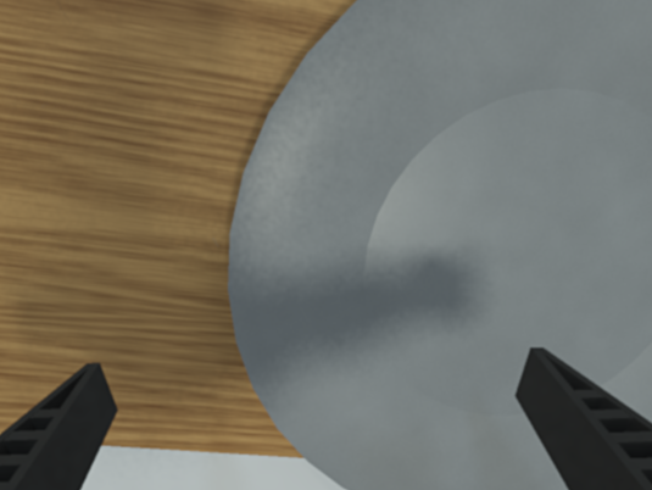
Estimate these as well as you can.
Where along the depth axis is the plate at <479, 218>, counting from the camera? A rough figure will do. ~151 millimetres
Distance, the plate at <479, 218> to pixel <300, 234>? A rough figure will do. ~72 millimetres
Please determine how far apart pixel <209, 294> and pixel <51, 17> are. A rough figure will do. ~111 millimetres
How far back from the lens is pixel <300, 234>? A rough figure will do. ~136 millimetres
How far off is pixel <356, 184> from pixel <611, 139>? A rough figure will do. ~101 millimetres
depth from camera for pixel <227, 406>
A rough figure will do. ~168 millimetres
